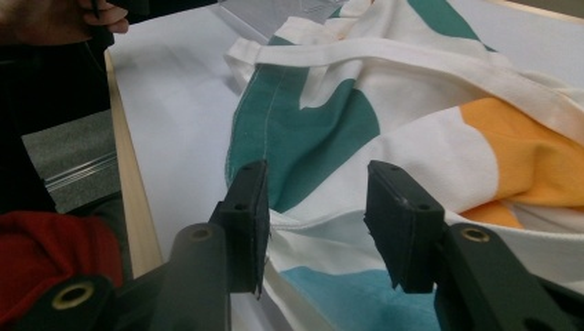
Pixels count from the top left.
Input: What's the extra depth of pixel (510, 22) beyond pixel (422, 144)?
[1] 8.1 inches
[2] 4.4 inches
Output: [1] 8.1 inches
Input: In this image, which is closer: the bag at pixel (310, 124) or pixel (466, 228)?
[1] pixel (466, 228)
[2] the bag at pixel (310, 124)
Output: [1] pixel (466, 228)
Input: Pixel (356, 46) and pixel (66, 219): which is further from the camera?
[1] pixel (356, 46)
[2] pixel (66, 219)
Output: [2] pixel (66, 219)
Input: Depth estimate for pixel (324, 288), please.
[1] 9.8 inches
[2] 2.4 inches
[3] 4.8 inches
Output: [3] 4.8 inches
